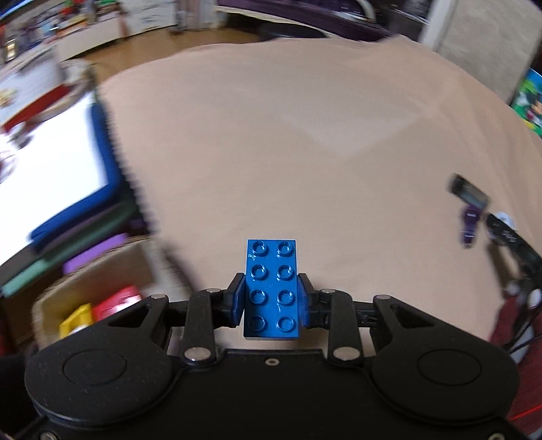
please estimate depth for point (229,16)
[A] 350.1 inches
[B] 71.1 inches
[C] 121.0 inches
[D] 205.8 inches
B

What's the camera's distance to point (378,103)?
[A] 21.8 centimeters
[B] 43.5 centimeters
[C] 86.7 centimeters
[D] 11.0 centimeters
B

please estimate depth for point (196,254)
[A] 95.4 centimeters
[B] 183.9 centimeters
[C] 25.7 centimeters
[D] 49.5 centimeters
C

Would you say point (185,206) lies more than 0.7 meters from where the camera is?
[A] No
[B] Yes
A

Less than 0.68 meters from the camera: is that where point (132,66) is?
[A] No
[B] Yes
A

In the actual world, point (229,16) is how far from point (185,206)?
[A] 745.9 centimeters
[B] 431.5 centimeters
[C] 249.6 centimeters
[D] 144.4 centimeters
C

